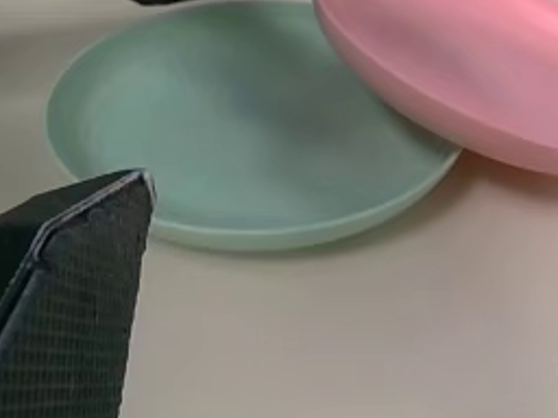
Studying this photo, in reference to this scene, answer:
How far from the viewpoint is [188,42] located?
44.4 cm

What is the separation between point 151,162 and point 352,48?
10.2 cm

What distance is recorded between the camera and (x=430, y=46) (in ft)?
1.466

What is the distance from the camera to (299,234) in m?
0.329

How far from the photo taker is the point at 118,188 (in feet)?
0.311

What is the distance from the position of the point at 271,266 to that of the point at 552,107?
179 mm

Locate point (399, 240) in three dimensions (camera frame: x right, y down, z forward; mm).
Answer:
(48, 12, 344)

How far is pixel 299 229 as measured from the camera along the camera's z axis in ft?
1.079

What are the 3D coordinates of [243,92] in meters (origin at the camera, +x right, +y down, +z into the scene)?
(-0.017, -0.058, 0.423)

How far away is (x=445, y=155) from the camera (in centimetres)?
36.8

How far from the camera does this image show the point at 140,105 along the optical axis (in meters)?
0.417

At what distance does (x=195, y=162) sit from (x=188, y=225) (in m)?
0.058

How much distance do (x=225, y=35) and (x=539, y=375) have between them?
243 mm

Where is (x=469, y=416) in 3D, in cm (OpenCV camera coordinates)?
(6.3, 6.8, 28.3)

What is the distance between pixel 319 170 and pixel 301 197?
21 millimetres

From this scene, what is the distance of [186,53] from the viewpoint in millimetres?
442

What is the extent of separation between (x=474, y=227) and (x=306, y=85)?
12.2 centimetres

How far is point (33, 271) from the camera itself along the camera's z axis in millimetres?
73
